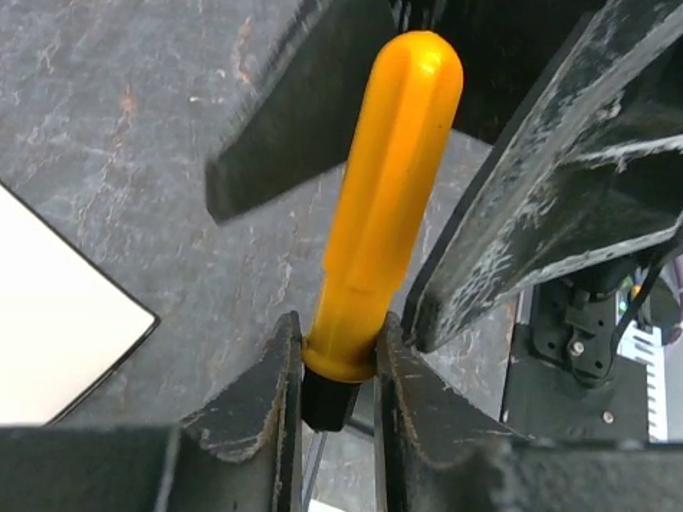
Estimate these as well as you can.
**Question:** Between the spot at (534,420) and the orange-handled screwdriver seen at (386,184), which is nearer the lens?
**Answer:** the orange-handled screwdriver seen at (386,184)

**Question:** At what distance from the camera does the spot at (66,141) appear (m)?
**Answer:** 0.444m

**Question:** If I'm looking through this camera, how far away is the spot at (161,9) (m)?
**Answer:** 0.568m

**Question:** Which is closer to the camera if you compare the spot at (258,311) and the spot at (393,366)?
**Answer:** the spot at (393,366)

